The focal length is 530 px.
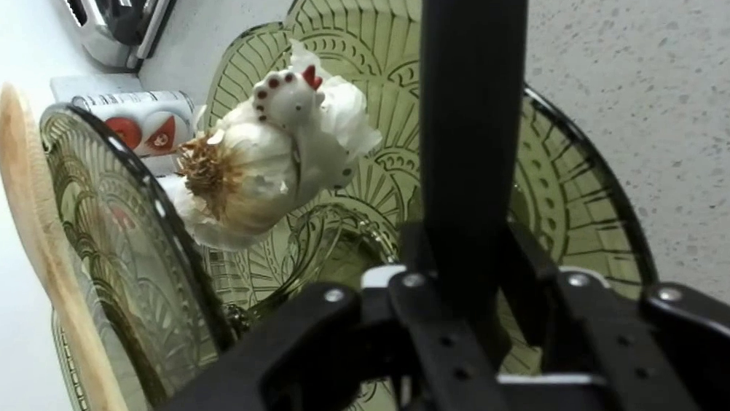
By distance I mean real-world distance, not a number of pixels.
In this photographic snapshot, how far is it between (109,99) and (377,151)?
43.7 centimetres

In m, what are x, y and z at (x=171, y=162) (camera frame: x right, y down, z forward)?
(-0.231, -0.051, 0.637)

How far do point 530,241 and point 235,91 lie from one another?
0.233m

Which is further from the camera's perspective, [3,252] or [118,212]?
[3,252]

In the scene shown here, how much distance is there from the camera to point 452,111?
0.461 feet

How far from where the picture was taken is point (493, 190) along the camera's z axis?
0.149 metres

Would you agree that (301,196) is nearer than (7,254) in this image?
Yes

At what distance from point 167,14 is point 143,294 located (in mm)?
538

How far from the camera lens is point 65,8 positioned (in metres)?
0.699

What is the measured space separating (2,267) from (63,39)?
305mm

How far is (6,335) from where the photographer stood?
1.940 feet

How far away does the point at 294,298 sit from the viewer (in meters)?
0.120

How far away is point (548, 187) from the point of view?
19.4 cm

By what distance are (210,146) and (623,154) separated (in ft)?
0.686

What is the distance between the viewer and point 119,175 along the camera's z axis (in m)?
0.169

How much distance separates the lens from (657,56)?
262 mm

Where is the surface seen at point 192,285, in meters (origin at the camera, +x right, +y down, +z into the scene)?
(-0.046, 0.021, 0.143)

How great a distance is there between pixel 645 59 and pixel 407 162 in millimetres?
134

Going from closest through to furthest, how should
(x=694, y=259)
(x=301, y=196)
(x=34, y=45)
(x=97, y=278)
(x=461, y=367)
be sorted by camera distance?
(x=461, y=367), (x=97, y=278), (x=301, y=196), (x=694, y=259), (x=34, y=45)

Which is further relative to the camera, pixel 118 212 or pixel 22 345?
pixel 22 345

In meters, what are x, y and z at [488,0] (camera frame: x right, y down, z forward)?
(0.030, -0.050, 0.129)

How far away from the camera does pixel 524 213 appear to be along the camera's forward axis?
0.680ft

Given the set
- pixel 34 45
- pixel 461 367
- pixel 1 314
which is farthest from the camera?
pixel 34 45
